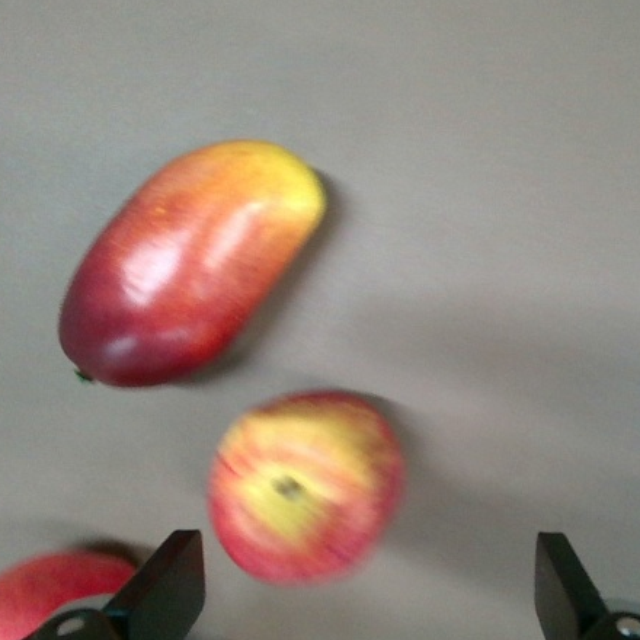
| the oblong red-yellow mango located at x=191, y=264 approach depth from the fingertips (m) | 0.051 |
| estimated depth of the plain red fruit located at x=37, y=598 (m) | 0.219 |
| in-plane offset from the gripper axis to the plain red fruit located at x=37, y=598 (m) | 0.134 left and 0.040 down |
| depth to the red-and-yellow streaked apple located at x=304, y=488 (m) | 0.199 |
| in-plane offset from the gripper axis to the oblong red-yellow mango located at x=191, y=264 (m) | 0.069 left and 0.090 up |
